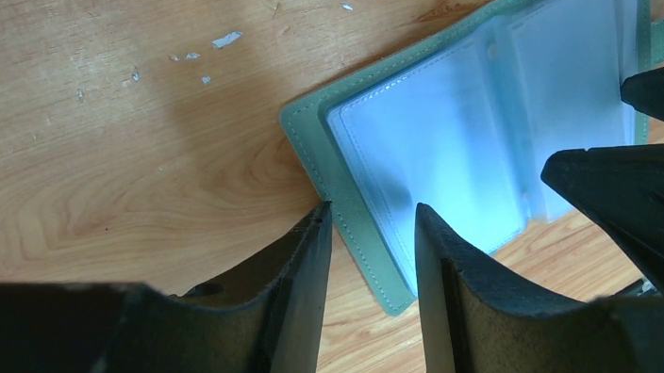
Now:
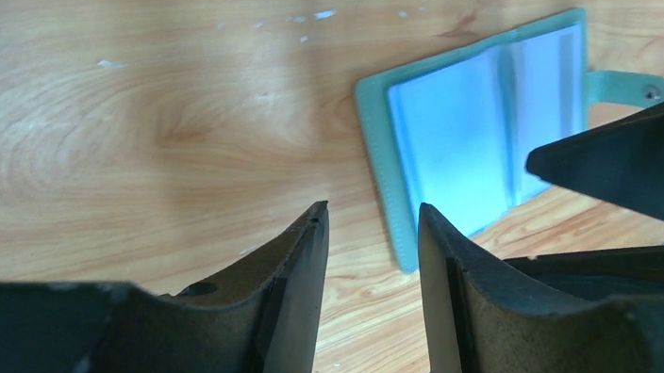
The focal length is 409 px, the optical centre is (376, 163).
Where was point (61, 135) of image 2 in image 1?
out of view
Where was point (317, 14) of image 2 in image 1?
[215, 42]
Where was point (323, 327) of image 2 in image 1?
[316, 372]
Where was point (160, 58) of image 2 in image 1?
[13, 154]
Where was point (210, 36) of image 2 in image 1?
[70, 110]
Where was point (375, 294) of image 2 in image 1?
[374, 331]
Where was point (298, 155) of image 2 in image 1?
[238, 218]
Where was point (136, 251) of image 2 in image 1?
hidden
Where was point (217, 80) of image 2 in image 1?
[100, 160]
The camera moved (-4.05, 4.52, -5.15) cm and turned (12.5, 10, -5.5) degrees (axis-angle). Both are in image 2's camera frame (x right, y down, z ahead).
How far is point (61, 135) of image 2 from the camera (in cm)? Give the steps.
Same point in image 1: out of view, so can't triangulate
Estimated depth ≈ 13.1 cm
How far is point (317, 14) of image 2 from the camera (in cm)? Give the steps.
Same point in image 1: (215, 42)
Lens distortion: small
Without the rotation = (215, 42) rotated by (-12.5, -10, 5.5) degrees = (144, 110)
Parallax in x = 144 - 317 = -173 px
Pixels from centre = 144 - 376 = -232 px
Depth = (focal length × move right - pixels from centre × move ahead) / parallax = (409 × (-4.05) - (-232) × (-5.15)) / (-173) = (-1656.45 - 1194.8) / (-173) = -2851.25 / (-173) = 16.5 cm
